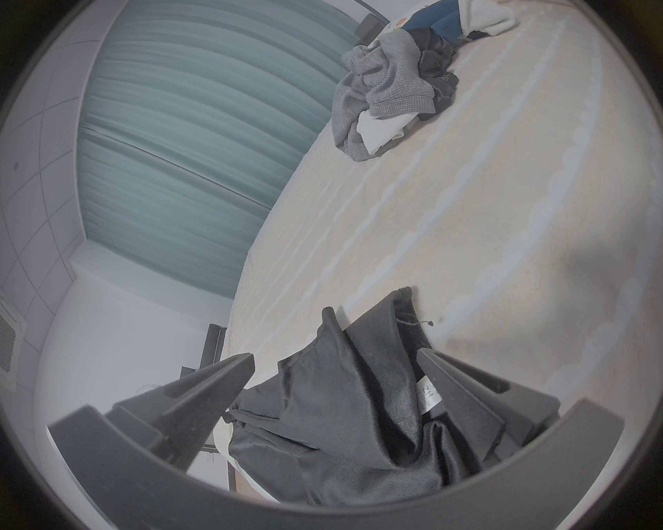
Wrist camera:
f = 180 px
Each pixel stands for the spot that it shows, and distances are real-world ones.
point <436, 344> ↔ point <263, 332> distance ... 397 mm
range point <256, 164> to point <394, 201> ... 1497 mm
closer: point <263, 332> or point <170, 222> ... point <263, 332>
